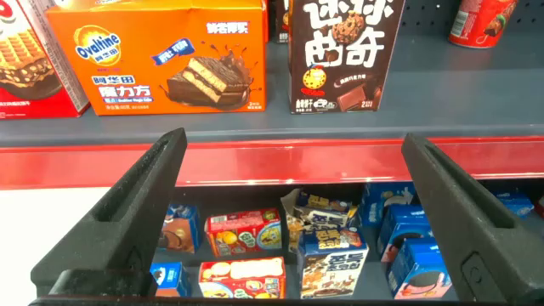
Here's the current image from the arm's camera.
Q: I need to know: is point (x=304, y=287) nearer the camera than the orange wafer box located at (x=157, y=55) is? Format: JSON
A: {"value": false}
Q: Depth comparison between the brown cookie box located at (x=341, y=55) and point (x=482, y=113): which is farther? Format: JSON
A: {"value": "point (x=482, y=113)"}
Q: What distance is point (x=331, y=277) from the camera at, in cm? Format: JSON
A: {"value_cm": 49.7}
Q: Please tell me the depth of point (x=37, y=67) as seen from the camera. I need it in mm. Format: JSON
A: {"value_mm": 251}
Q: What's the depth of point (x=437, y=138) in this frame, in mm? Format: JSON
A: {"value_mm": 268}
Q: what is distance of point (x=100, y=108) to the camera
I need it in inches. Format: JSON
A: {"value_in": 11.1}
